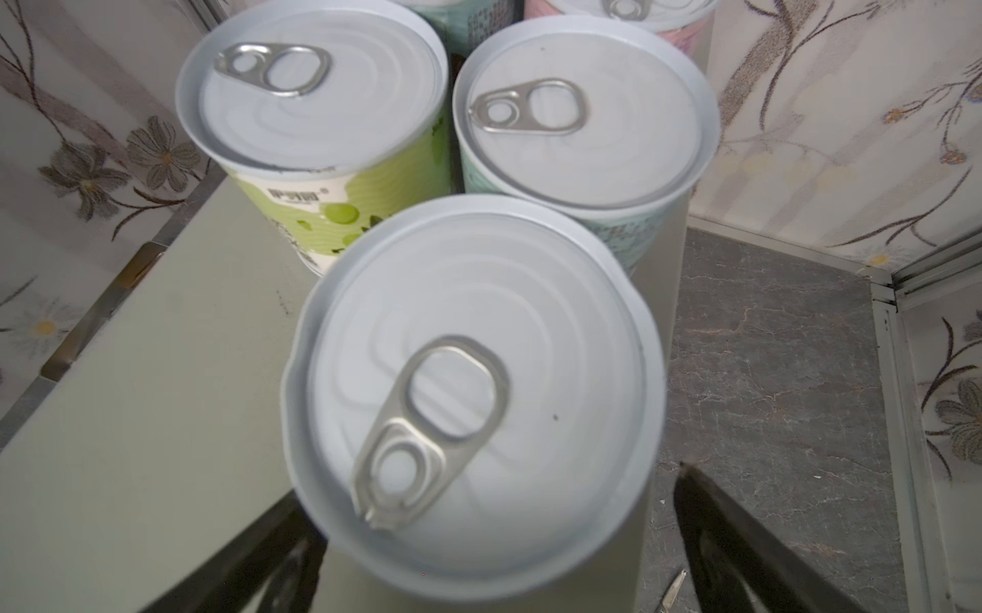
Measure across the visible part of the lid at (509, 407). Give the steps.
True size ≈ 7.3 cm
Opposite edges: (294, 346), (655, 449)
Size in the image = √((655 − 294)² + (449 − 346)²) = 375 px
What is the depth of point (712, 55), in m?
0.421
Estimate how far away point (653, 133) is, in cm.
9.7
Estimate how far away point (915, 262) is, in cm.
55.3
